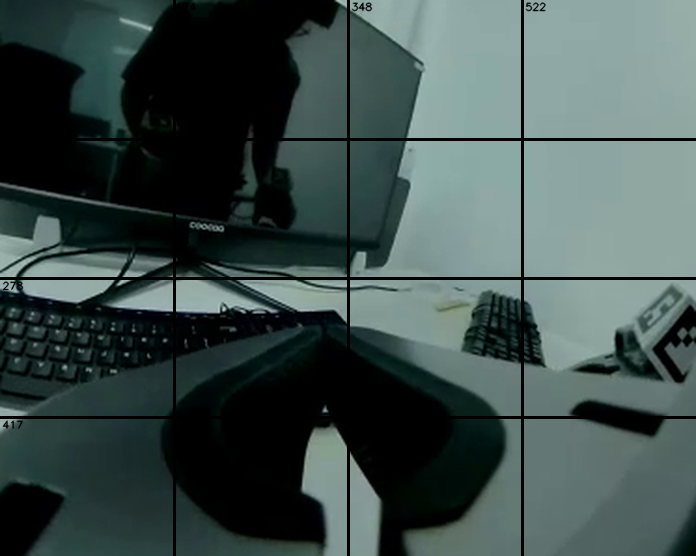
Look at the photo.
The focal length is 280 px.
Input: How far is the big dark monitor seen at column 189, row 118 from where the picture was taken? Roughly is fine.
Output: 10 inches
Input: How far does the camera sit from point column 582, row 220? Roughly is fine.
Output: 24 inches
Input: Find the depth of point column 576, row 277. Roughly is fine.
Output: 25 inches
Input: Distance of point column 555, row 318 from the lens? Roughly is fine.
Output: 27 inches
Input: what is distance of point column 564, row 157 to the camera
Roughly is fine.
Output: 24 inches
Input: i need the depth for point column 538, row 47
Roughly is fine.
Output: 23 inches
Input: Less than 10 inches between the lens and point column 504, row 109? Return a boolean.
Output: false
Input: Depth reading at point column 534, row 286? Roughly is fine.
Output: 28 inches
